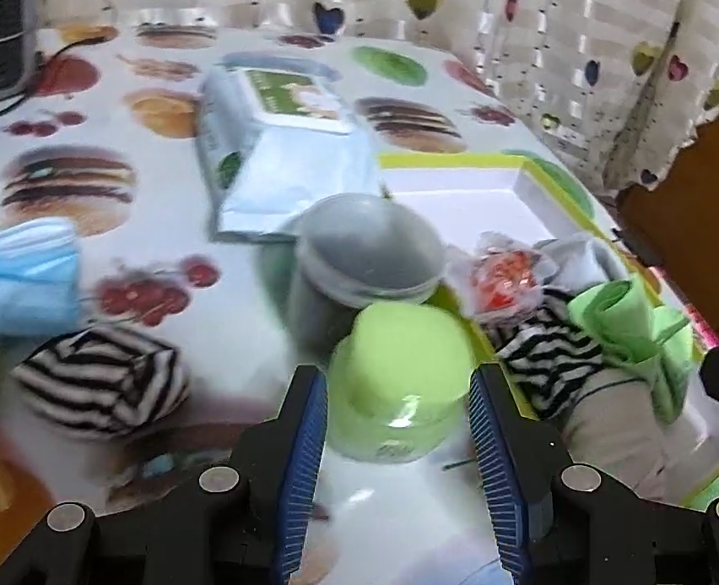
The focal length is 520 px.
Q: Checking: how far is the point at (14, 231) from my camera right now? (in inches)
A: 7.8 inches
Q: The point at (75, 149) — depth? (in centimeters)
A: 32.0 centimeters
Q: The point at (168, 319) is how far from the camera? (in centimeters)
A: 25.0 centimeters
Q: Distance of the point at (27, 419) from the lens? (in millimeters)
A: 191 millimeters
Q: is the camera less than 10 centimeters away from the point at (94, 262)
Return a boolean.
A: false
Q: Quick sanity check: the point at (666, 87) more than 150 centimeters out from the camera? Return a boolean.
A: false
